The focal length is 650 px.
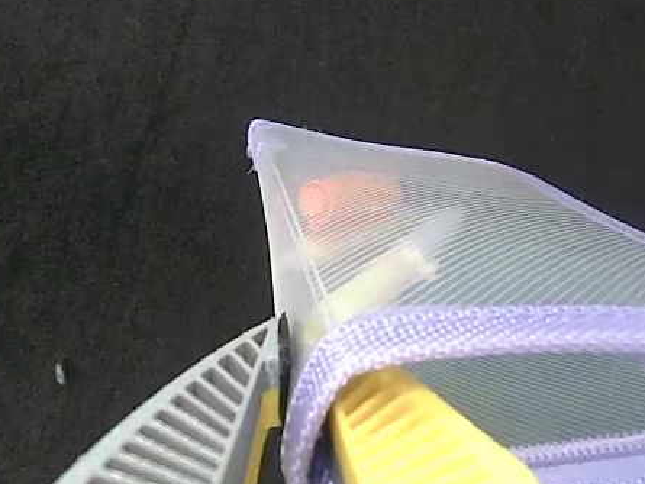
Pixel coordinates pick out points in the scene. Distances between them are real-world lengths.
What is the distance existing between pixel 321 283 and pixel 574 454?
0.070 metres

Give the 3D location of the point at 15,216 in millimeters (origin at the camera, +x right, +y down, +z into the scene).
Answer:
(-117, -10, 263)

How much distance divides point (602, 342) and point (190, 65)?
21.3cm

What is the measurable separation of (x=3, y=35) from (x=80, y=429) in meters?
0.158

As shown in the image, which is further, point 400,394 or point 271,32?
point 271,32

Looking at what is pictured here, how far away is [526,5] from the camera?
0.976 ft

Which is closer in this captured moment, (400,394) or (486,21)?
(400,394)

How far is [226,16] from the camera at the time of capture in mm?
283

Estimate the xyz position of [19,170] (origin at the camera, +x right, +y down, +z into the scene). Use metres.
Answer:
(-0.117, -0.028, 0.266)

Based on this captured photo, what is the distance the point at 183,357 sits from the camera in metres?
0.261

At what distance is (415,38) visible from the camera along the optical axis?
0.290m

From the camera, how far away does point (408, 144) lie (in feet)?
0.926

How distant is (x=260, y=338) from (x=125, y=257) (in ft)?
0.463

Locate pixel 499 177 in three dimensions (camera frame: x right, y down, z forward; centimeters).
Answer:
(7.5, -2.7, 27.2)

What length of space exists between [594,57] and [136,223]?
0.713 feet

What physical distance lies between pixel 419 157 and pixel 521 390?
13.4 centimetres

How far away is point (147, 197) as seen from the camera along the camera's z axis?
0.268 meters

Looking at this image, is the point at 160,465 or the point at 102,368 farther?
the point at 102,368

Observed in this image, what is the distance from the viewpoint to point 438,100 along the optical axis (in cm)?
28.6

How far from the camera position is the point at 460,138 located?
285 millimetres

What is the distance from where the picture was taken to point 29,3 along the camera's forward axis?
0.277m
